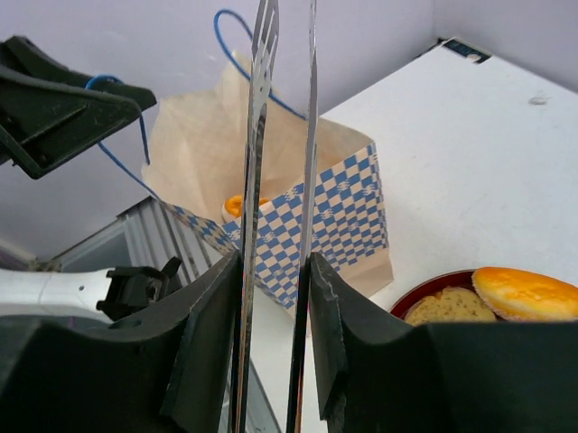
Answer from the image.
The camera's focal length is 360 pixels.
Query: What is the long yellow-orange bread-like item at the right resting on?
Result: It is resting on a dark red plate.
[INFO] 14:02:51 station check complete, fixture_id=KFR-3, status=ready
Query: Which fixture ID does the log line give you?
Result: KFR-3
Query: How far does the camera sit from the surface at <401, 243>? No need to be exact.
Result: 549 mm
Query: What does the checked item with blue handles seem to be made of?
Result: Paper
Query: Between the plate seen at <424, 292> and the surface at <260, 40>, what's the distance? No need to be exact.
Result: 416 mm
Query: what is distance of the plate seen at <424, 292> to the camera
No need to be exact.
Result: 474 mm
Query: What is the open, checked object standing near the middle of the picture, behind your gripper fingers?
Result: Bag
